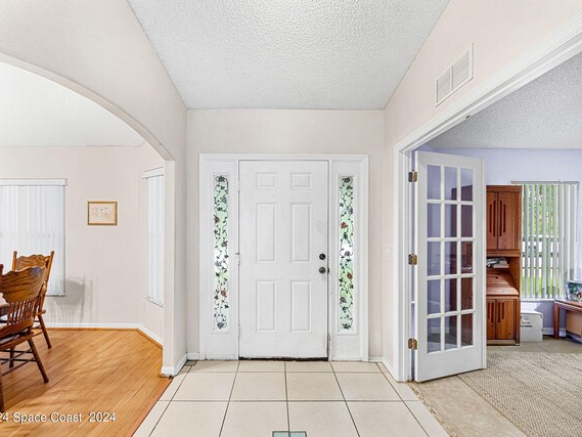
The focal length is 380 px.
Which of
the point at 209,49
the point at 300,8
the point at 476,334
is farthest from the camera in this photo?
the point at 476,334

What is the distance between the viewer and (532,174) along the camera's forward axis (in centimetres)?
514

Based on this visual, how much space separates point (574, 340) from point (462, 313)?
7.83 ft

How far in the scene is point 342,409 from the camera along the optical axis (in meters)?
2.96

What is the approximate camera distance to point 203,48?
3.12m

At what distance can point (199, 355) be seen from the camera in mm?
3993

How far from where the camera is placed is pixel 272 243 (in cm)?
401

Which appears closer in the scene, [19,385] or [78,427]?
[78,427]

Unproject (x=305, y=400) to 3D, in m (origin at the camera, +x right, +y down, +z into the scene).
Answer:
(0.12, 1.50, 3.11)

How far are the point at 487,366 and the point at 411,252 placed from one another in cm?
152

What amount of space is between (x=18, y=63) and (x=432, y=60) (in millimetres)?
2524

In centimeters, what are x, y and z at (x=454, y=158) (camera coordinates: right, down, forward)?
(160, -59, 366)

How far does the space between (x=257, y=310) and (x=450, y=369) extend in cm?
198

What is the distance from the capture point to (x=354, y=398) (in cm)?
315

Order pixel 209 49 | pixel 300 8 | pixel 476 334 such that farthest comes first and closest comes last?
pixel 476 334, pixel 209 49, pixel 300 8

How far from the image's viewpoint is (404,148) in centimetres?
338

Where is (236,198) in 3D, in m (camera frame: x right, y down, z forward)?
(-0.57, -0.22, 4.02)

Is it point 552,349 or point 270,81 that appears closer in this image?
point 270,81

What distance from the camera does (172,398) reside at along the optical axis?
316 cm

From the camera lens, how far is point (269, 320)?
4.00m

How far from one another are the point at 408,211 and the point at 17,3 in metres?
3.02

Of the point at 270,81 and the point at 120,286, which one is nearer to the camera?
the point at 270,81

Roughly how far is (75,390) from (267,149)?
2.82m
